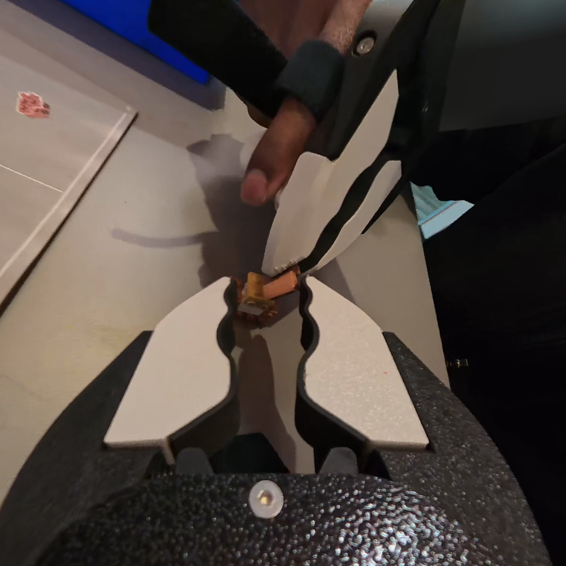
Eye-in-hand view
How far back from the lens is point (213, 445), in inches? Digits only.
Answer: 2.7
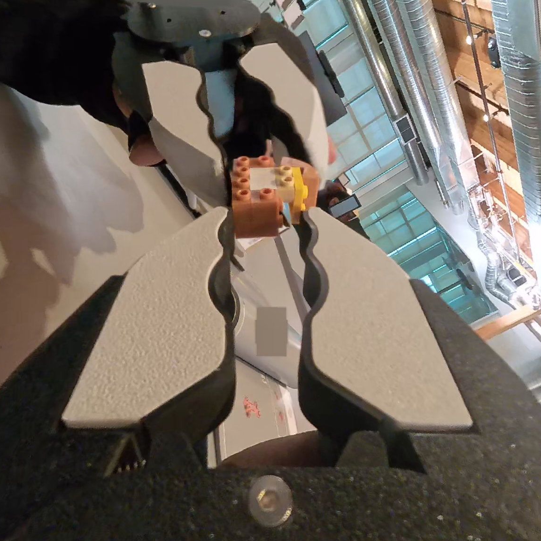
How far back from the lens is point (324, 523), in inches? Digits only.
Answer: 2.0
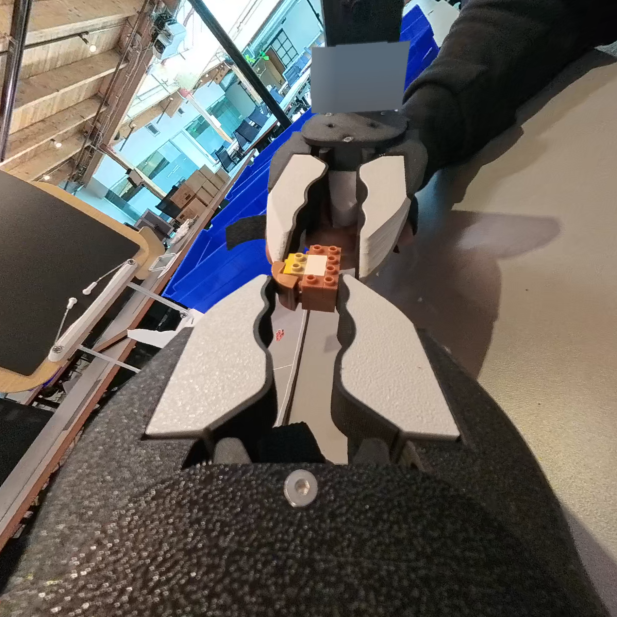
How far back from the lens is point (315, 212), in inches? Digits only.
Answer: 7.5
